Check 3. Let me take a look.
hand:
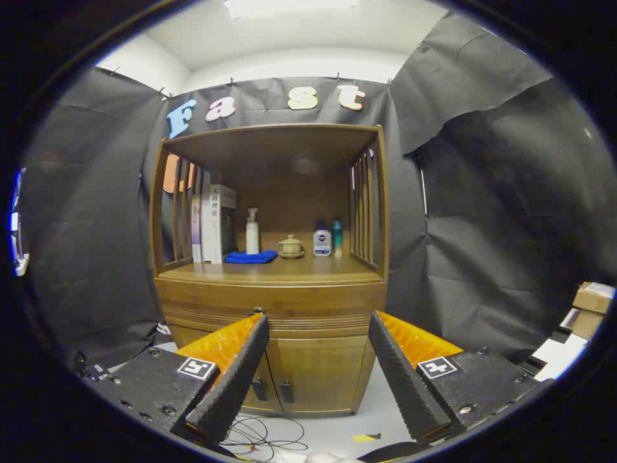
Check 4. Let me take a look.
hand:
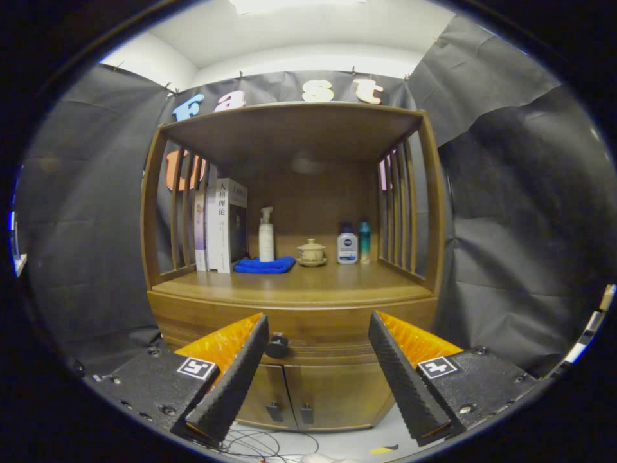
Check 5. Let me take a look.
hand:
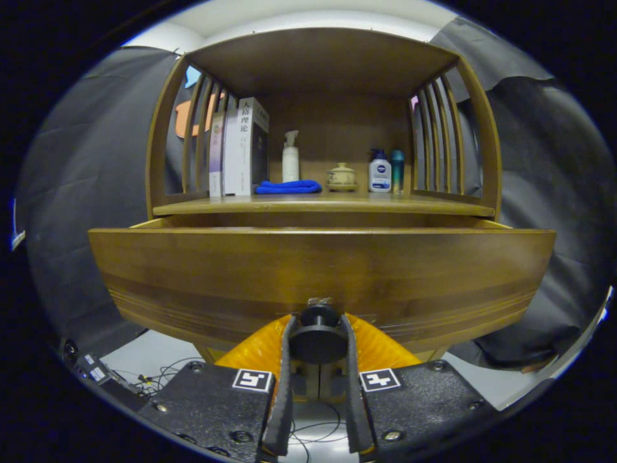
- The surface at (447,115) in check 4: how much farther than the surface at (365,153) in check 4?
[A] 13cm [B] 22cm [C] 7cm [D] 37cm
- [A]
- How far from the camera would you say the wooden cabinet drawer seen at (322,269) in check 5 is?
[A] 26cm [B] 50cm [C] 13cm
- [C]
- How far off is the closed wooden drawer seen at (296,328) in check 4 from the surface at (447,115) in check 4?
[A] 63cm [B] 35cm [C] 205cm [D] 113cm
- [D]
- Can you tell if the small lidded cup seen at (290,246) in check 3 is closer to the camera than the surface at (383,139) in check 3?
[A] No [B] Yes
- [A]
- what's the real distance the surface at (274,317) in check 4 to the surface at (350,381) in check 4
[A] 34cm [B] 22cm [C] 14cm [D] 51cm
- [B]
